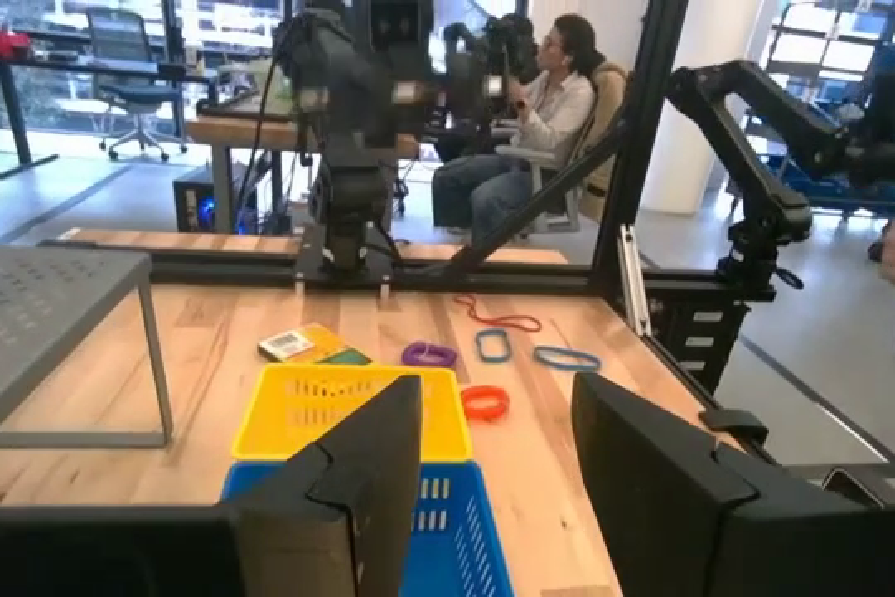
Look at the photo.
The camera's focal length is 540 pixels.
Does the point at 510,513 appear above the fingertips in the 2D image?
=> no
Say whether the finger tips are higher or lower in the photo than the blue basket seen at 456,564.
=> higher
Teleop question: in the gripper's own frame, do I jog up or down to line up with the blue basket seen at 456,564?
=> down
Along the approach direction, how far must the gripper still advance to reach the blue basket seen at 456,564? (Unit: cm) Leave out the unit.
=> 16.4
